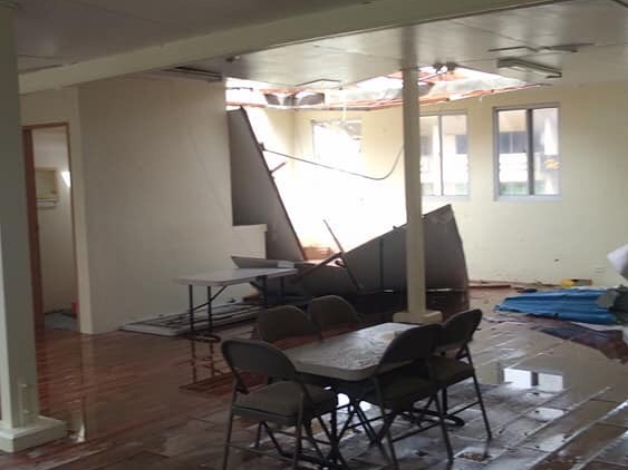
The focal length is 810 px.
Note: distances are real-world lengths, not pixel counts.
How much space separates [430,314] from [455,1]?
13.2 ft

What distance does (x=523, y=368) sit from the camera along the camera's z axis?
21.8ft

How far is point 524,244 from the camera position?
1172 cm

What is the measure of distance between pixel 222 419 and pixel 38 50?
3.44m

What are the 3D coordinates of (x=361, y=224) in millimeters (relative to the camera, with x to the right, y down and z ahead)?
(773, -171, 13099)

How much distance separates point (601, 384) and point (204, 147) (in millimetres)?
5686

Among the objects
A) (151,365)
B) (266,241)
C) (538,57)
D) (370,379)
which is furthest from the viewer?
(266,241)

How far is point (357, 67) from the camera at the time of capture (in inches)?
328

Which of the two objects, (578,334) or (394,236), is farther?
(394,236)

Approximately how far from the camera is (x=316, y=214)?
13.4m

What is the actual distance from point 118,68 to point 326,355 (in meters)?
3.81

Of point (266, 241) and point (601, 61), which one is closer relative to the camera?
point (601, 61)

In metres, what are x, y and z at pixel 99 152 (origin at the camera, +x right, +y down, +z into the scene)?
(-2.32, -0.90, 8.68)

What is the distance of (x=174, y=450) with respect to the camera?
4771 mm

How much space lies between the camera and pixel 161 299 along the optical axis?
9.37 metres

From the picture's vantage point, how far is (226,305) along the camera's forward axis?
9.92m

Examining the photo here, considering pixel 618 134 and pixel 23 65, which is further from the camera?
pixel 618 134

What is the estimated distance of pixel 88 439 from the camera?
5.03 m

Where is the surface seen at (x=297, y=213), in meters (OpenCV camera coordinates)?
(-0.28, -0.36, 13.43)

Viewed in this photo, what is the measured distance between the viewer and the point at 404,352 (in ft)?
13.7

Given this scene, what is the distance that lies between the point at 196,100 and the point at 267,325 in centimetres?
562

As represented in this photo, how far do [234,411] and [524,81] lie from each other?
7.38 meters

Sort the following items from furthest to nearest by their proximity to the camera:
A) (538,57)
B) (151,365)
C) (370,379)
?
1. (538,57)
2. (151,365)
3. (370,379)
